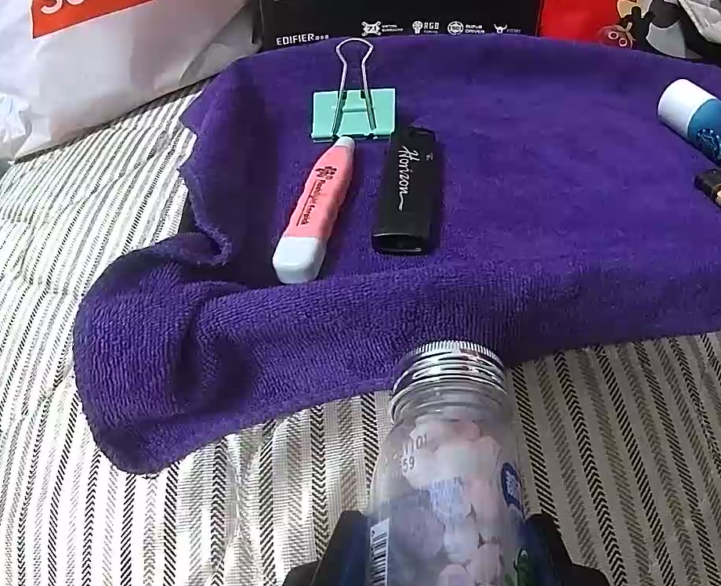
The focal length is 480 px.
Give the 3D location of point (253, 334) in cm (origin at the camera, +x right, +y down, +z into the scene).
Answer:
(-2.9, 1.0, 12.7)

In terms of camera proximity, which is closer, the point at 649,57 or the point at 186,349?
the point at 186,349

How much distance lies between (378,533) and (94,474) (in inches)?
4.12

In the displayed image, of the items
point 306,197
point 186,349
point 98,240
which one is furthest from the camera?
point 98,240

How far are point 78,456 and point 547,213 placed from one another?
8.07 inches

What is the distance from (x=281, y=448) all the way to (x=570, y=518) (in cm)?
8.7

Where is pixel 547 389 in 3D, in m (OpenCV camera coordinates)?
(0.059, 0.029, 0.141)

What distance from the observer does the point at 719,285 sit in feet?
0.429

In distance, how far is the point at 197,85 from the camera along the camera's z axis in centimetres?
33.7

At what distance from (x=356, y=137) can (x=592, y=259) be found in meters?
0.149

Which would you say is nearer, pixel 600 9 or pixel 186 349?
pixel 186 349

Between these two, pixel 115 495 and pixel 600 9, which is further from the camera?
pixel 600 9

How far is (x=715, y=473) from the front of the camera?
0.114 metres

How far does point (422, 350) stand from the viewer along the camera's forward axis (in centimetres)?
12.2

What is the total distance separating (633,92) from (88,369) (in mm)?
339

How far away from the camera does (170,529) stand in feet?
0.402

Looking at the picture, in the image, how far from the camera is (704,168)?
22.3 centimetres

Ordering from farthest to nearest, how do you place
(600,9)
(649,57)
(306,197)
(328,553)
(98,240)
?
(600,9) > (649,57) > (98,240) > (306,197) > (328,553)

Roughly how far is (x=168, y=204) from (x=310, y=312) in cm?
14.7

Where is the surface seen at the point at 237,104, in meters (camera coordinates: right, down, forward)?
(-0.065, -0.099, 0.231)

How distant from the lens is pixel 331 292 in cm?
12.6

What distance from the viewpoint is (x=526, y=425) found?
134 mm

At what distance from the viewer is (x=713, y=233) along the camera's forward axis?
184 mm
